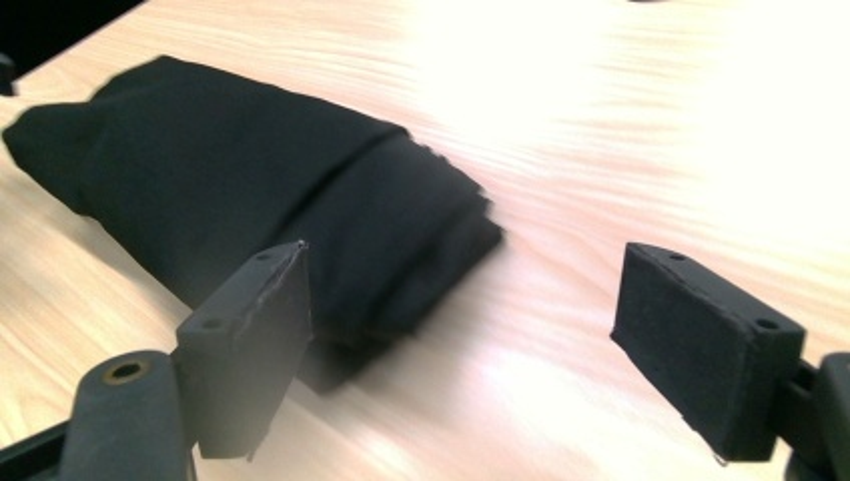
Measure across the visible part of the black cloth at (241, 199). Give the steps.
Real size: about 12.0 cm
Edge pixels: (173, 291), (317, 98)
Size in the image = sqrt((317 - 173)^2 + (291 - 98)^2) = 241 px
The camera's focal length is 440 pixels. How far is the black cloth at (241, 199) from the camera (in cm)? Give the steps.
Depth = focal length * real size / size in the image = 440 * 12.0 / 241 = 21.9 cm
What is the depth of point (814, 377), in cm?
6.6
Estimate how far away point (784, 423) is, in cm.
6.7
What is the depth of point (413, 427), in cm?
17.2
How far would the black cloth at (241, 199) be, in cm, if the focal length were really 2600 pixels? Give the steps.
Depth = focal length * real size / size in the image = 2600 * 12.0 / 241 = 129.5 cm
